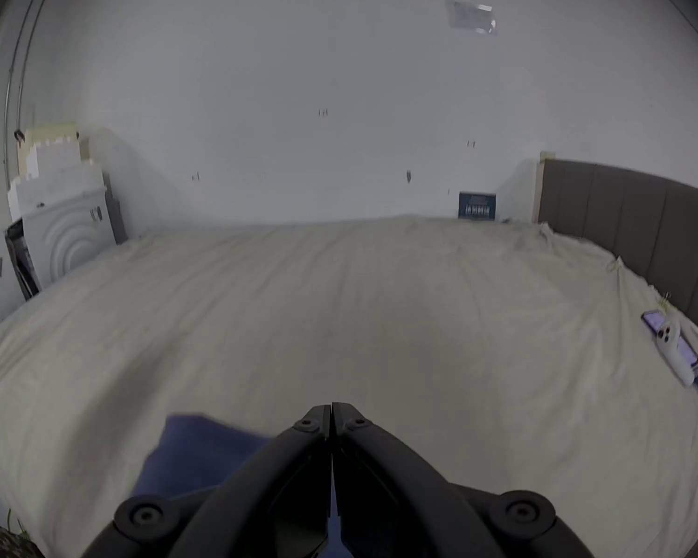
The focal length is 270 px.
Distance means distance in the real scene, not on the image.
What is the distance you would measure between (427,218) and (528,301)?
0.677 m

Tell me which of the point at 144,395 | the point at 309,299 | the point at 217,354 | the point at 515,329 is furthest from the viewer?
the point at 309,299

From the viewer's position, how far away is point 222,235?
944 mm

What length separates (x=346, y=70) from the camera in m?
0.869

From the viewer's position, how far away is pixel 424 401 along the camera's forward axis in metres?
0.252

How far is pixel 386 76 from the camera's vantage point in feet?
2.853

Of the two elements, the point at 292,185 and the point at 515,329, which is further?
the point at 292,185

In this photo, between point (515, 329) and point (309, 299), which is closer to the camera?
point (515, 329)

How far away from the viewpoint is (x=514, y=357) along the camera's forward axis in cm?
29.5

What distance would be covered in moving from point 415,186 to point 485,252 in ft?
1.758

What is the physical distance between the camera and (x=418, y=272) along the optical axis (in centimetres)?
53.9

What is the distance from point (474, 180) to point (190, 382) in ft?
3.888

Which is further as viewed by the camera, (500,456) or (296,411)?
(296,411)

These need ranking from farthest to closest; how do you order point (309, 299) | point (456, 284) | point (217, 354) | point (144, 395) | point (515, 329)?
point (456, 284) → point (309, 299) → point (515, 329) → point (217, 354) → point (144, 395)

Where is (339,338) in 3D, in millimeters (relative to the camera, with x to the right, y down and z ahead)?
(-13, 81, 356)

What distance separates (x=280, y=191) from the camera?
3.608ft

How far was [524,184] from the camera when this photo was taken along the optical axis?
3.243ft

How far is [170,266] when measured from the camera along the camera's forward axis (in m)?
0.645

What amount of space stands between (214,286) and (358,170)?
2.563ft

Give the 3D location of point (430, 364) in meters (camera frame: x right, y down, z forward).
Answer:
(0.100, 0.103, 0.303)

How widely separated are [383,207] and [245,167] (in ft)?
2.094

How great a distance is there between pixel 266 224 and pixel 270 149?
0.341 meters

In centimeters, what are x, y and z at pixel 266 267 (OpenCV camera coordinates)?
(-19.0, -2.7, 59.0)
